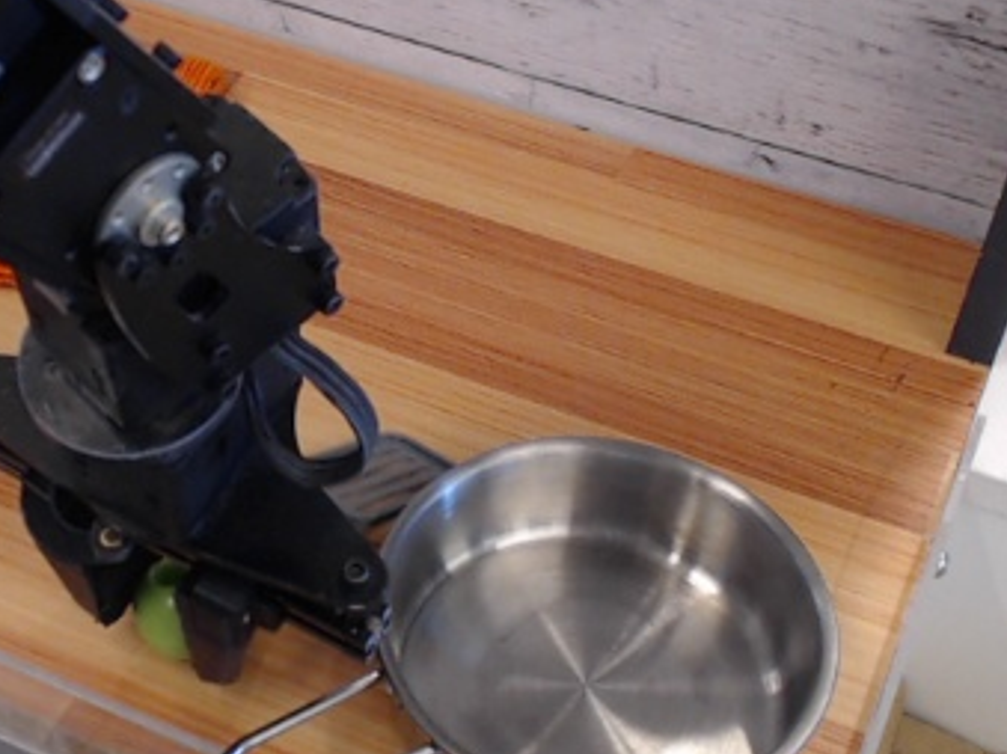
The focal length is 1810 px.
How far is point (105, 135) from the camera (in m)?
0.237
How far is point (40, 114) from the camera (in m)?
0.226
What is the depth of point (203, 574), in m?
0.365
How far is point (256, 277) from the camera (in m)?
0.285
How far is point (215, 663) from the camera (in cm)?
38.7
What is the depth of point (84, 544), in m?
0.379
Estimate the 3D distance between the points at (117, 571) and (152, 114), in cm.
18.4
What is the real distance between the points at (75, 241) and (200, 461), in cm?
9.4
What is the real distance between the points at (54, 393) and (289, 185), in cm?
5.7
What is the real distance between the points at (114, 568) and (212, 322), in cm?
13.3
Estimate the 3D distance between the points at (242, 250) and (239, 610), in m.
0.106
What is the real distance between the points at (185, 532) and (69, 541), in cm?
3.8
